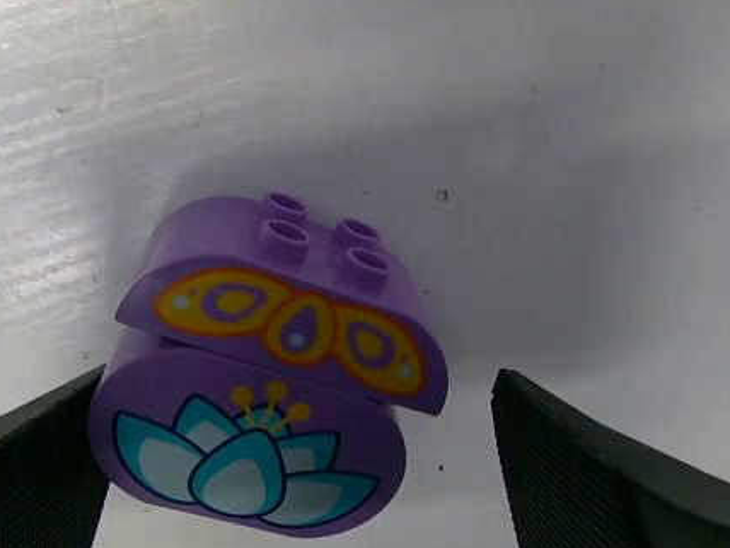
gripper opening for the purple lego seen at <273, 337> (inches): 2.2
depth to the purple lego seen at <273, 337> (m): 0.108
